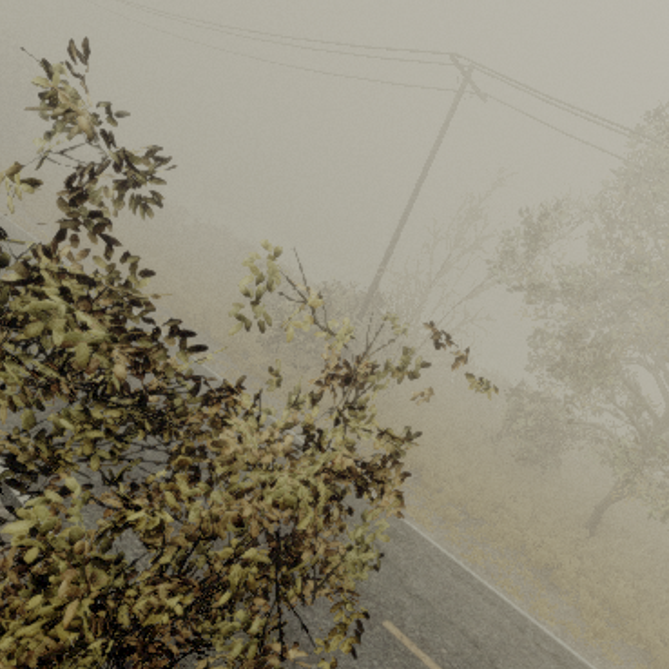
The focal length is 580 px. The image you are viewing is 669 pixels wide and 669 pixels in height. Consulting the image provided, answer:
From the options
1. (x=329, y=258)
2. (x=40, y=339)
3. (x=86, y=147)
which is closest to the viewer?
(x=40, y=339)

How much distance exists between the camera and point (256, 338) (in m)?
22.9

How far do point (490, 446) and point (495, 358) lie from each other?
106 ft

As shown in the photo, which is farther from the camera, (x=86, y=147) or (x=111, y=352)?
(x=86, y=147)

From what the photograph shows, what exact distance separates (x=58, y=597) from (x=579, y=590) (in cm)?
1384

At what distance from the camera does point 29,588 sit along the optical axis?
4842mm

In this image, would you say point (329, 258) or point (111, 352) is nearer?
point (111, 352)

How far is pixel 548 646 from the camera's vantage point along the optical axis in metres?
10.2

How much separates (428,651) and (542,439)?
11778mm

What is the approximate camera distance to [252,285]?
3038 centimetres

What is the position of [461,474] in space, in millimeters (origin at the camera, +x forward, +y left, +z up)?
(18118, -4191, -4626)

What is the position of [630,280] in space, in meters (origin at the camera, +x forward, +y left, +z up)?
(16.18, -8.63, 1.54)

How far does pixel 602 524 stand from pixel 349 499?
999 centimetres

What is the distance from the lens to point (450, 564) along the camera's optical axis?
1202 centimetres

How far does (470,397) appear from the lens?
29.1 m

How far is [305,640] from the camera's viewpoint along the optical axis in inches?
326

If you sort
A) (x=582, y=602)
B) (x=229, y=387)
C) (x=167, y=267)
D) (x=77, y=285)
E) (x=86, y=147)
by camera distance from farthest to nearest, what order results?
1. (x=86, y=147)
2. (x=167, y=267)
3. (x=582, y=602)
4. (x=229, y=387)
5. (x=77, y=285)

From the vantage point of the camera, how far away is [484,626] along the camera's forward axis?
33.0 feet

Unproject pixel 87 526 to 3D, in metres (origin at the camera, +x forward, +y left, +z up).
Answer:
(9.48, 3.80, -3.11)

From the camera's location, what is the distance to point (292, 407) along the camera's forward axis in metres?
5.57

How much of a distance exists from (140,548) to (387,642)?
4.19 meters

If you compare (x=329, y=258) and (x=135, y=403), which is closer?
(x=135, y=403)
